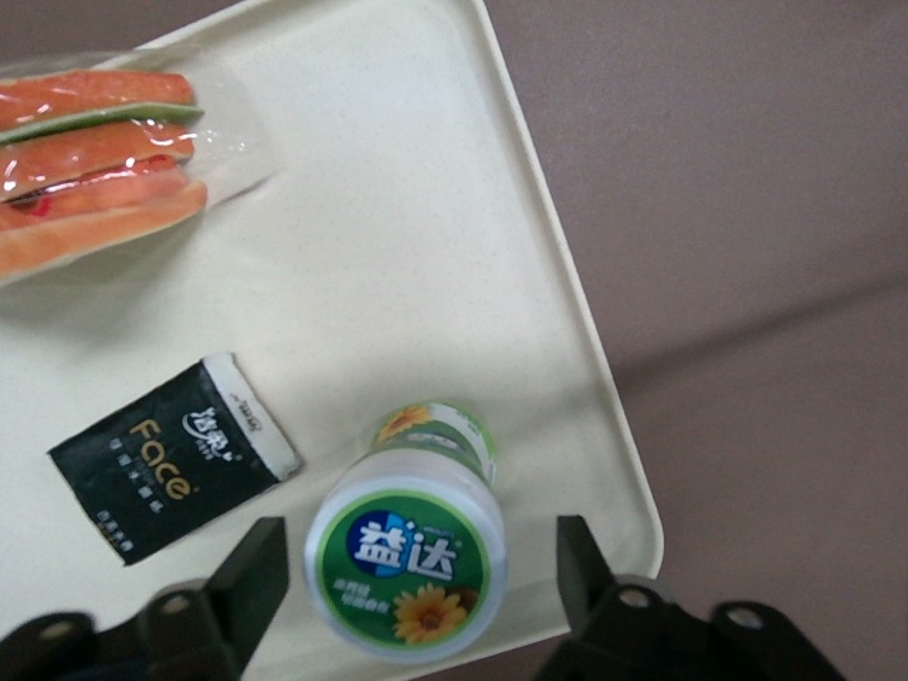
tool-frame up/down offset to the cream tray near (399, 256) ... 3.1 in up
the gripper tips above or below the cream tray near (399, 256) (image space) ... below
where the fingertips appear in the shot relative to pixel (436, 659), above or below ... above
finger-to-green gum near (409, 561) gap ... 0.7 in
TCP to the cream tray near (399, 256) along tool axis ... 2.7 in
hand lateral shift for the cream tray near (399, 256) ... 0.6 in to the left
